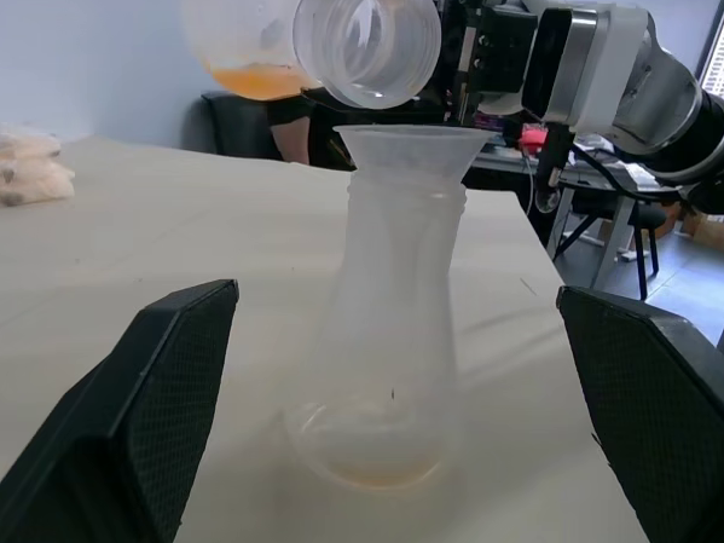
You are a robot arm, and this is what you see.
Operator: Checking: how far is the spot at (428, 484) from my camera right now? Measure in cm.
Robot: 20.0cm from the camera.
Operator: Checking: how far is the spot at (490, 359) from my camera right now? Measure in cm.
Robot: 29.4cm from the camera.
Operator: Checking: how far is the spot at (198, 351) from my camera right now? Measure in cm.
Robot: 7.8cm from the camera.
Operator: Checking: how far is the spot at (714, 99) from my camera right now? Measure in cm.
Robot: 27.3cm from the camera.
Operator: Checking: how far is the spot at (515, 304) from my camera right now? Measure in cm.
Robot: 37.4cm from the camera.
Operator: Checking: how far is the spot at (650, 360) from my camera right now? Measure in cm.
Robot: 7.0cm from the camera.
